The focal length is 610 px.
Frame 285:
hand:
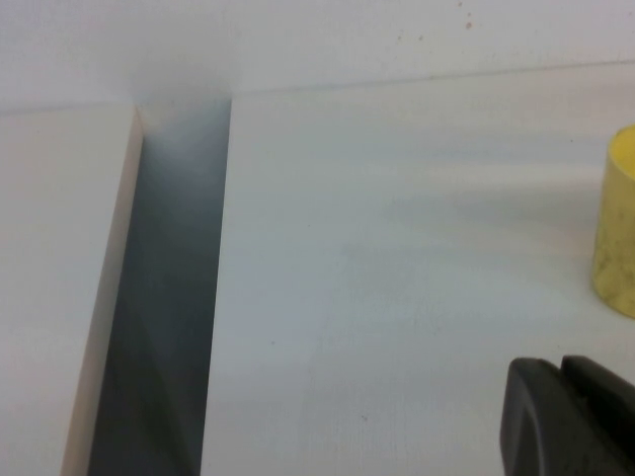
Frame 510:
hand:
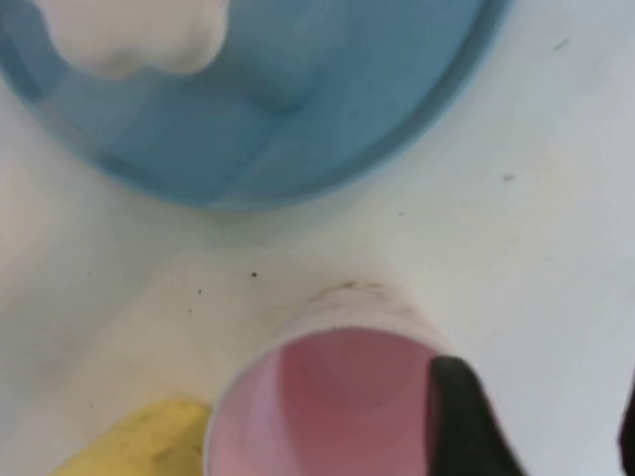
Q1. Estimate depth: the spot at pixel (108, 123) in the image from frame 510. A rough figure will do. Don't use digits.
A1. nine inches

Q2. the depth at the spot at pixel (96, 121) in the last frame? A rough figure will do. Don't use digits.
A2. nine inches

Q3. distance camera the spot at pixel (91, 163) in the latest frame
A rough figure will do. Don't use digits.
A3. nine inches

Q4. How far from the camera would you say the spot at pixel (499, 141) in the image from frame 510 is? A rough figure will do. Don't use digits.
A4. nine inches

